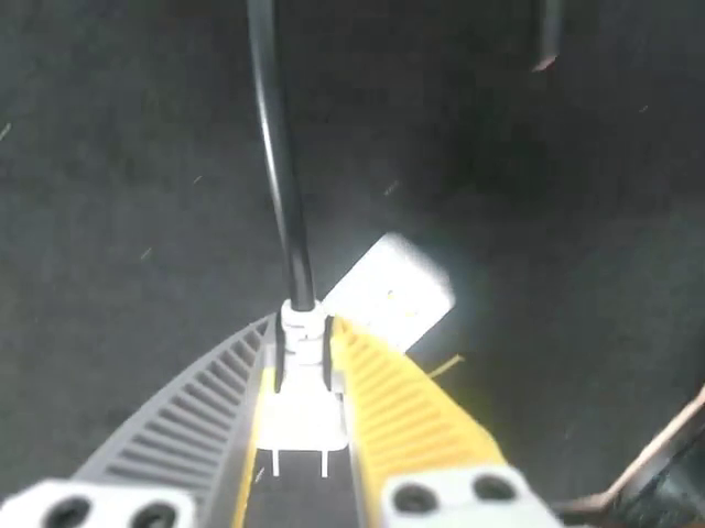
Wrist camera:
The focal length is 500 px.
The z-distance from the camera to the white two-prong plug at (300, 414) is 13 cm.
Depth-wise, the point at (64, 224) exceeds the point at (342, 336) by 6 cm.
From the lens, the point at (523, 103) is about 16 cm away.
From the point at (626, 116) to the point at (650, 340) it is 9 cm.
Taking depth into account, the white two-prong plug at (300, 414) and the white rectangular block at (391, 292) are 6 cm apart.
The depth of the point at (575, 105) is 16 cm.
